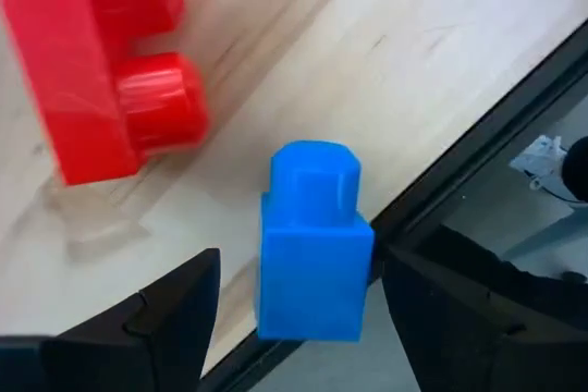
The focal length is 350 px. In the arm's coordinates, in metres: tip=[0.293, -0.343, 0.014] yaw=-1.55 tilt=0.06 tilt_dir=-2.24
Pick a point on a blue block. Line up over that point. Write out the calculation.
Blue block: pixel (316, 256)
Going straight down, the gripper lands at: (302, 261)
Offset right in the picture ≈ 0.002 m
Offset up in the picture ≈ 0.007 m
Picture right, in the arm's axes = (cos(yaw), sin(yaw)) = (cos(-1.55), sin(-1.55)) = (0.021, -1.000)
Picture up, in the arm's axes = (-sin(yaw), cos(yaw)) = (1.000, 0.021)
Move = offset right × picture right + offset up × picture up = 0.002 × (0.021, -1.000) + 0.007 × (1.000, 0.021) = (0.007, -0.002) m
New position = tip + move = (0.293, -0.343) + (0.007, -0.002) = (0.300, -0.345) m
Length of the move = √(0.007² + (-0.002)²) = 0.007 m
Lined up before moving (within 0.02 m)? 0.007 < 0.02, so yes
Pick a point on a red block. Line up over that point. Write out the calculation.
Red block: pixel (97, 88)
Going straight down, the gripper lands at: (302, 261)
Offset right in the picture ≈ -0.051 m
Offset up in the picture ≈ 0.052 m
Picture right, in the arm's axes = (cos(yaw), sin(yaw)) = (cos(-1.55), sin(-1.55)) = (0.021, -1.000)
Picture up, in the arm's axes = (-sin(yaw), cos(yaw)) = (1.000, 0.021)
Move = offset right × picture right + offset up × picture up = -0.051 × (0.021, -1.000) + 0.052 × (1.000, 0.021) = (0.051, 0.052) m
New position = tip + move = (0.293, -0.343) + (0.051, 0.052) = (0.344, -0.291) m
Length of the move = √(0.051² + 0.052²) = 0.073 m
Lined up before moving (within 0.02 m)? 0.073 ≥ 0.02, so no
